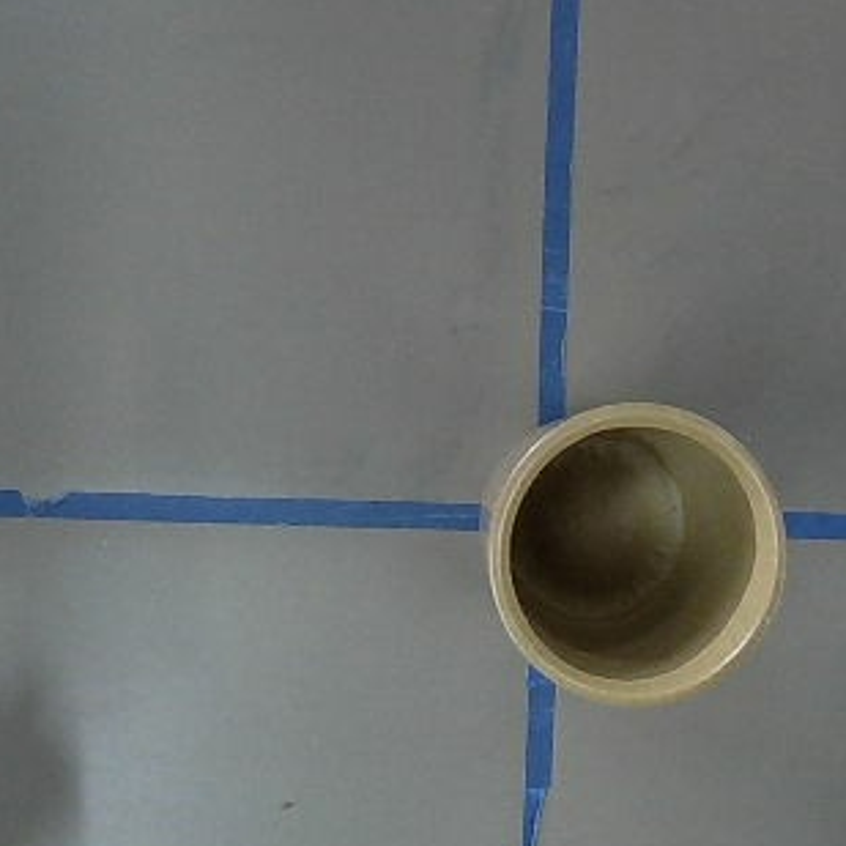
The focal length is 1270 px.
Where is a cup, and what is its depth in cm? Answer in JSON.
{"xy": [633, 521], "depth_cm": 45.9}
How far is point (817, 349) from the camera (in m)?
0.47
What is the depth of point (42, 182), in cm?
44.7
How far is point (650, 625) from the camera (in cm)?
42.2
